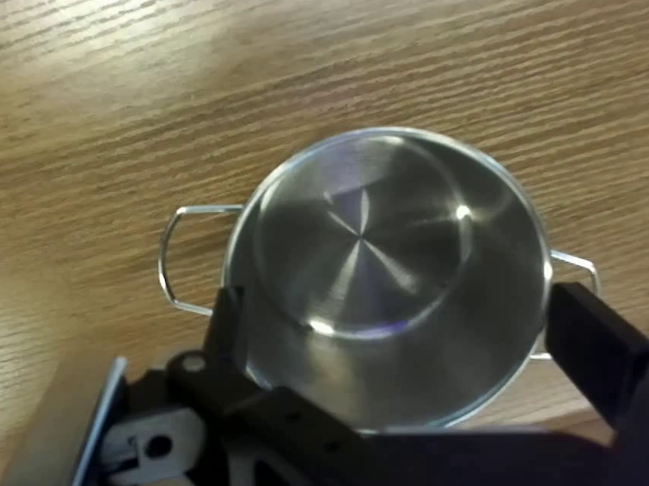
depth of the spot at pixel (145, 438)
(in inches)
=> Around 4.3 inches
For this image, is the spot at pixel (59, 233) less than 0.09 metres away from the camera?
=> Nope
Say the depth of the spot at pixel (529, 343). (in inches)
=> Around 7.2 inches
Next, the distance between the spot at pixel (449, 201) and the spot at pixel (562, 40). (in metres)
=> Around 0.071 metres
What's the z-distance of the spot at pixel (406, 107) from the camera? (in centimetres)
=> Around 21.3 centimetres
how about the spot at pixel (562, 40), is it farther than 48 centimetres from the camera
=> Nope
